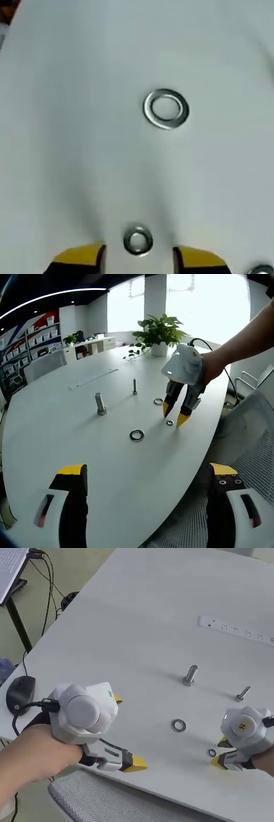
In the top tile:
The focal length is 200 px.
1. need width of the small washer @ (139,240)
I'd put it at 1.9 centimetres.
